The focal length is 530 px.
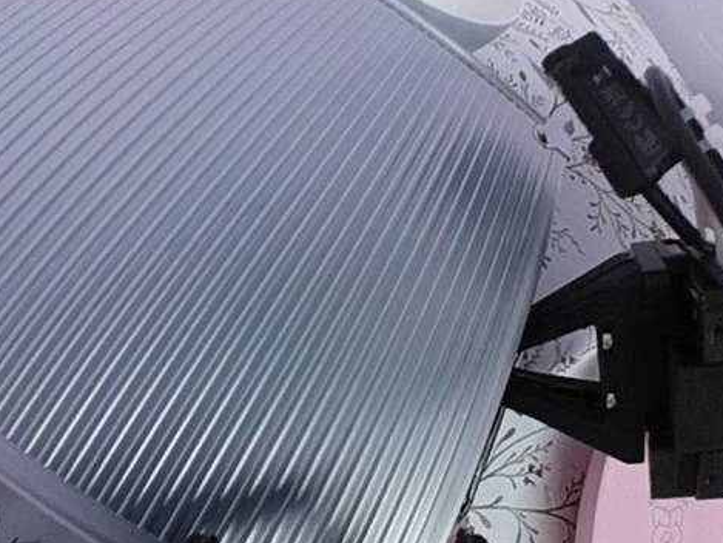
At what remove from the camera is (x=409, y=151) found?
15.7 cm

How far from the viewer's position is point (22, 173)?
99mm

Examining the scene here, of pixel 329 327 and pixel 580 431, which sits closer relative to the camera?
pixel 329 327

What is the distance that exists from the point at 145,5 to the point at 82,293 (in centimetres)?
9.0

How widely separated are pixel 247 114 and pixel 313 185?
0.03 meters

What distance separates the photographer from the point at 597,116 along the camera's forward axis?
0.483 ft

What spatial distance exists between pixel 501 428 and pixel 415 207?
114 millimetres

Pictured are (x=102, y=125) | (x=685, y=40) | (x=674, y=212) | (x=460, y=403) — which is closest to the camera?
(x=102, y=125)

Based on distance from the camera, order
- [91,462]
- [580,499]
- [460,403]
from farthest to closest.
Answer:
[580,499] > [460,403] > [91,462]

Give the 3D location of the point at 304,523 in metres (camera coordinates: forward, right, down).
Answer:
(0.102, -0.012, 0.053)

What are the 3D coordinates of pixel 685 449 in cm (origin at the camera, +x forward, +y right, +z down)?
(12.3, 9.2, 4.9)

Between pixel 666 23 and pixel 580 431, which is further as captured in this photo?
pixel 666 23

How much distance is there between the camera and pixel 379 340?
12.8 cm

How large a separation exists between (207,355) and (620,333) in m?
0.12

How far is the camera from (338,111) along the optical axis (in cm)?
14.9

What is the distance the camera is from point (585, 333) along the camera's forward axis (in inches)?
10.06

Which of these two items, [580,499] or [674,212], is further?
[580,499]

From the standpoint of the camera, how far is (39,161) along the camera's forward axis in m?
0.10

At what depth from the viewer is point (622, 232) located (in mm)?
306

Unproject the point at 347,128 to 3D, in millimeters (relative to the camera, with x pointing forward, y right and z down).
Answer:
(149, -4, -41)

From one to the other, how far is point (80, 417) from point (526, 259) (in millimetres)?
135

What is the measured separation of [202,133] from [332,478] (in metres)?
0.09

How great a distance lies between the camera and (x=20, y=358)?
0.09 meters
